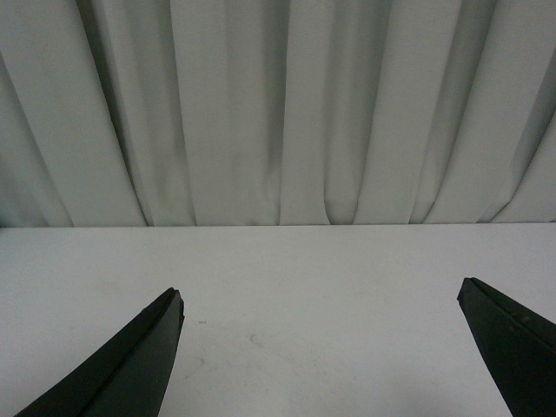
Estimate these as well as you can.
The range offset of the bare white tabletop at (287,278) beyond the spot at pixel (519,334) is 418 millimetres.
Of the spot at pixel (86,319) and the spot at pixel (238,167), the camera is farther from the spot at pixel (238,167).
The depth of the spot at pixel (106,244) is 572 millimetres.
